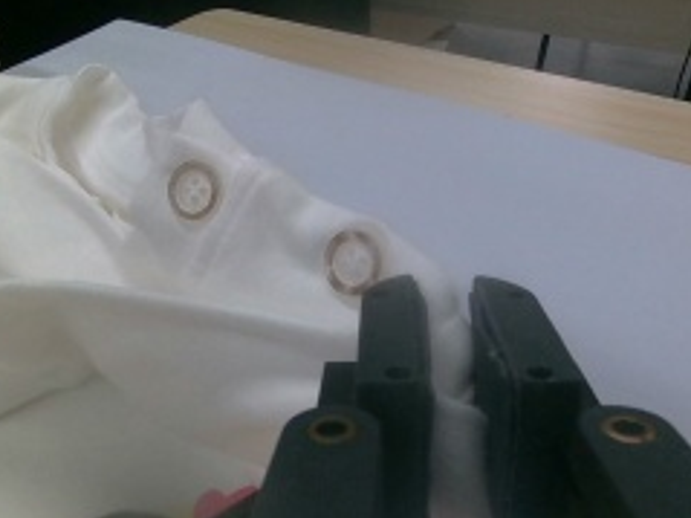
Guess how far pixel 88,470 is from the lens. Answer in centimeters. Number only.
21.3
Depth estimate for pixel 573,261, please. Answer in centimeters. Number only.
25.7
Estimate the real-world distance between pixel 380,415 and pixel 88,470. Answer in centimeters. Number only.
17.1
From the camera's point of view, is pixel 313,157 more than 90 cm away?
no
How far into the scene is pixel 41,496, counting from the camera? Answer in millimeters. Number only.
208
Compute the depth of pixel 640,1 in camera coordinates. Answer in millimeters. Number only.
1276
